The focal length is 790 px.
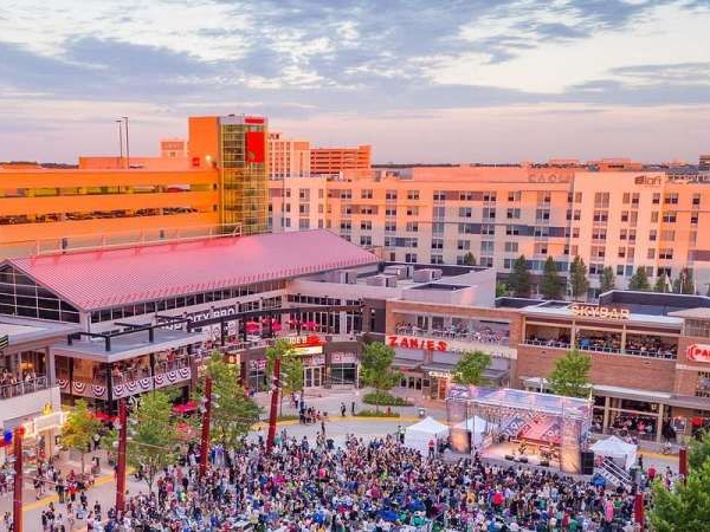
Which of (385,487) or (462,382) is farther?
(462,382)

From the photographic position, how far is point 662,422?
179 ft

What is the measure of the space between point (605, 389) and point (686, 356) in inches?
216

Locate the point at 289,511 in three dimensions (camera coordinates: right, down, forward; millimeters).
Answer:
(-3193, 11747, 37749)

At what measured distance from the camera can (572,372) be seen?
52662 mm

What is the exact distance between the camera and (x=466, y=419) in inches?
1958

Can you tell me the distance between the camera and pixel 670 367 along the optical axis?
181ft

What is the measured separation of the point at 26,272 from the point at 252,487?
23750mm

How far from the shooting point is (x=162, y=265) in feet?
203

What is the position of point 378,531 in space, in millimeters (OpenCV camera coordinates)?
(979, 12091, 36339)

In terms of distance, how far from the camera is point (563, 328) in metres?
60.2

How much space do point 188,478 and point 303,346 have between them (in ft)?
71.2

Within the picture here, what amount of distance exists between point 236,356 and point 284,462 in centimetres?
1656

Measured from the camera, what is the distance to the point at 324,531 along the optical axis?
119ft

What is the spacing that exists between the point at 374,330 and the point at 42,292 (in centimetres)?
2723

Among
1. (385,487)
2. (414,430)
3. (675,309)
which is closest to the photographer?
(385,487)

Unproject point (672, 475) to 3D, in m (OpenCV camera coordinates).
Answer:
(17.29, 11.55, 45.62)

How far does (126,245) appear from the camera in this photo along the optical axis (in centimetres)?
6410

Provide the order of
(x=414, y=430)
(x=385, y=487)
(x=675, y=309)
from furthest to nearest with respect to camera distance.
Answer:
(x=675, y=309) > (x=414, y=430) > (x=385, y=487)

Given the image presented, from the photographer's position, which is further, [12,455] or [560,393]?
[560,393]

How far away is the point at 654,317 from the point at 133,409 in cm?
3686

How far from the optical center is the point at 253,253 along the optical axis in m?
71.8

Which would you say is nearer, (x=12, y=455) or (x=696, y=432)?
(x=12, y=455)
